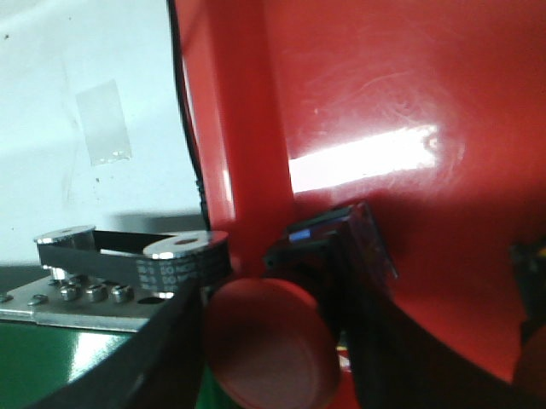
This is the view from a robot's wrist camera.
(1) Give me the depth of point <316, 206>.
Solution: approximately 178 millimetres
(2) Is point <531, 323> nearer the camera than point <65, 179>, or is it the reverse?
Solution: point <531, 323>
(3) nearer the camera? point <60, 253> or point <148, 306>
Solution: point <148, 306>
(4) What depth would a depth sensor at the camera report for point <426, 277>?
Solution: approximately 162 millimetres
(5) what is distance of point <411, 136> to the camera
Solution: approximately 158 millimetres
